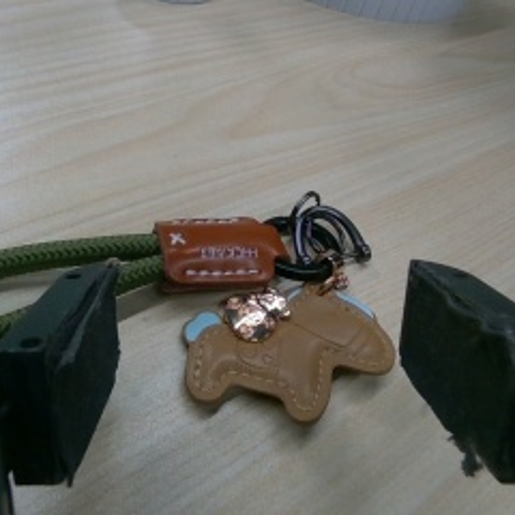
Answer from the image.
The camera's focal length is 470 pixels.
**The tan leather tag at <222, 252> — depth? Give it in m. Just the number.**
0.132

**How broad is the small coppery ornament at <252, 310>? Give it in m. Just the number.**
0.018

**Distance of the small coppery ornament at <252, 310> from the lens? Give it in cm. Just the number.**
13.1

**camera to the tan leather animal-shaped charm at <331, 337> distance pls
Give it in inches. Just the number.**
5.0

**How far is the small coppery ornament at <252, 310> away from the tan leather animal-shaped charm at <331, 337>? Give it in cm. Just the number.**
2.3

